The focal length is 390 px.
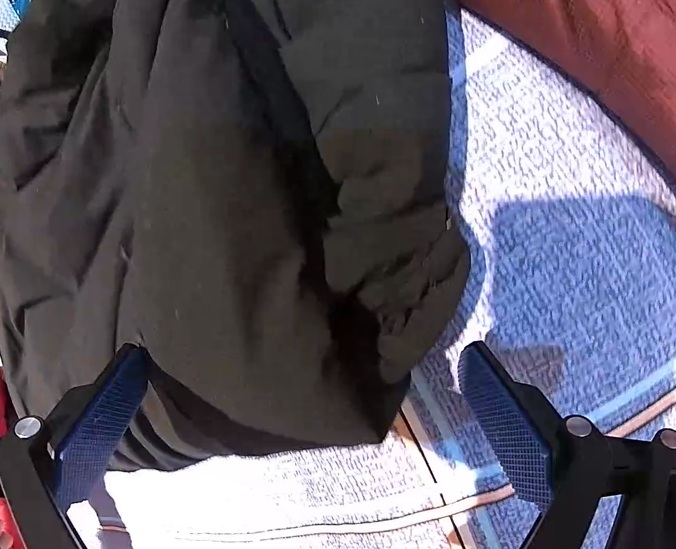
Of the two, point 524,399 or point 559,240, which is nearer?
point 524,399

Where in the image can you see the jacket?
(202, 178)

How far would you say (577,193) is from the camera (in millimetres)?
124

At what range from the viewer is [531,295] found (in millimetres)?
135

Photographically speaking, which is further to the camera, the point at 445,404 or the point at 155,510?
the point at 155,510

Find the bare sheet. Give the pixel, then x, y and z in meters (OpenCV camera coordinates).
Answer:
(585, 236), at (0.093, -0.012, 0.123)

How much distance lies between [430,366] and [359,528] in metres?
0.098

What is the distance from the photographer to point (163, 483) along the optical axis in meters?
0.246

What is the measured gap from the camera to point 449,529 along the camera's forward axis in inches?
5.75

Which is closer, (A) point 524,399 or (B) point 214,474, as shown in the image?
(A) point 524,399

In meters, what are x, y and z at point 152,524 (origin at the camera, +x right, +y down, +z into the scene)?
(-0.154, 0.228, 0.262)

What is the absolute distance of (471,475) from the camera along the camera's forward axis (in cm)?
14.4

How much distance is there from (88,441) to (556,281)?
0.510 feet

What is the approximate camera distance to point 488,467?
0.458 ft

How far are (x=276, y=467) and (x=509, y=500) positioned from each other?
12.4 centimetres

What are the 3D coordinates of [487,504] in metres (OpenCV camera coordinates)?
(0.067, 0.101, 0.139)

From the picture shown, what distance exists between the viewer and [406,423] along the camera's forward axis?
0.160 m

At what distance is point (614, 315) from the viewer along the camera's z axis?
117mm

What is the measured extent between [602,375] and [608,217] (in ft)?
0.193
